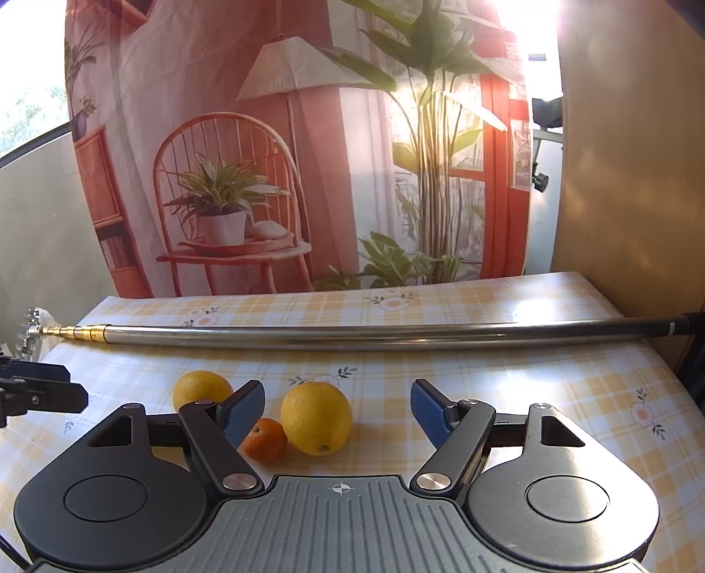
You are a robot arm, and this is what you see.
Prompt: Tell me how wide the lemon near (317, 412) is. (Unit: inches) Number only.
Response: 2.1

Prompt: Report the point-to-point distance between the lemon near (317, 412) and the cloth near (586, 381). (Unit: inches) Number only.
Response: 10.5

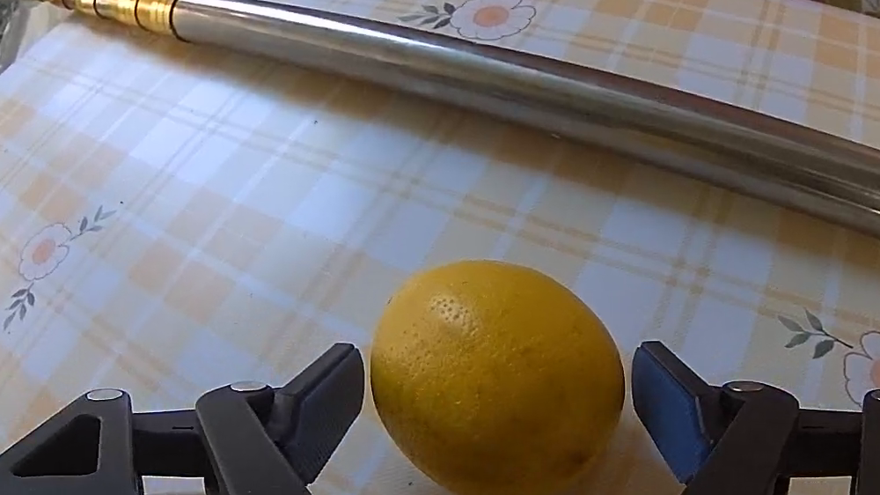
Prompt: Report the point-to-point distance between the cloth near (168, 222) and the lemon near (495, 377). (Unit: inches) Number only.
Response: 7.2

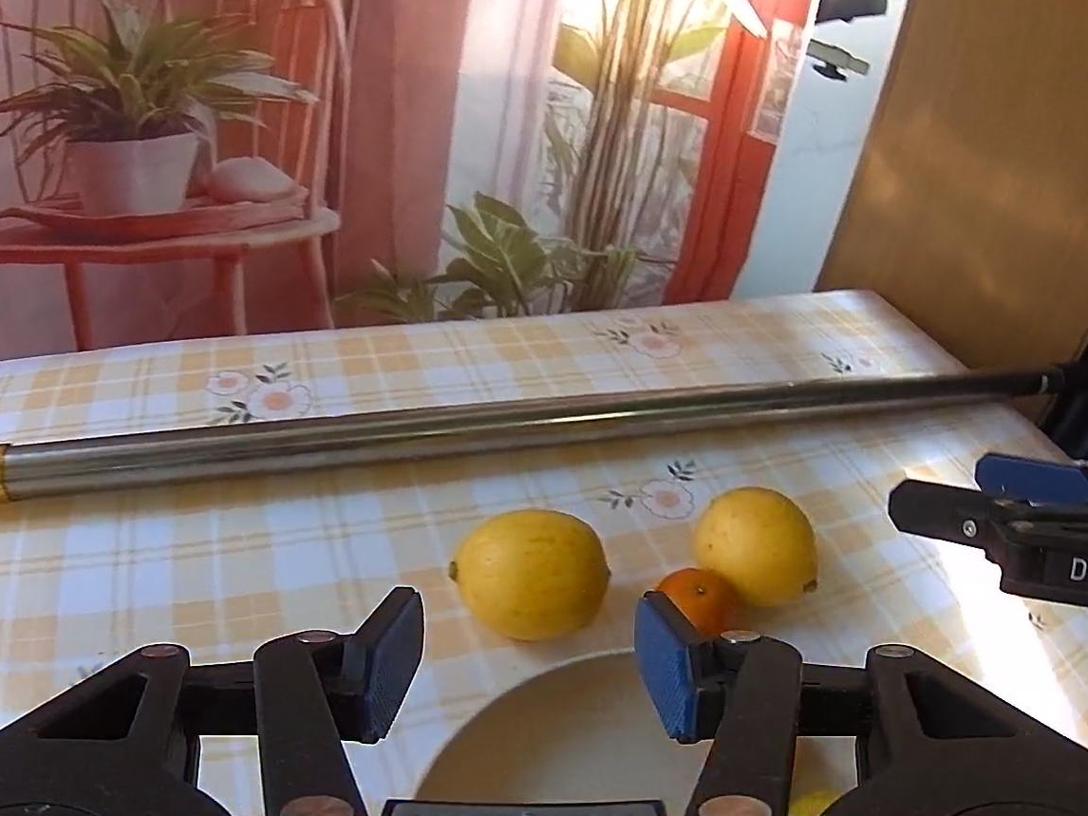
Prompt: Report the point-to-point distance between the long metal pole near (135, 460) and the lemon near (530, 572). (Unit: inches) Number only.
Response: 8.0

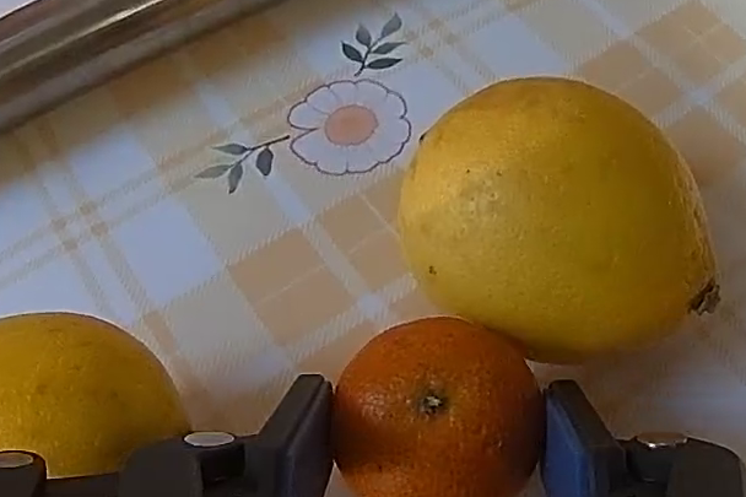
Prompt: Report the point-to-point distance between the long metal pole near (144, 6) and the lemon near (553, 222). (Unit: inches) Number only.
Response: 4.9

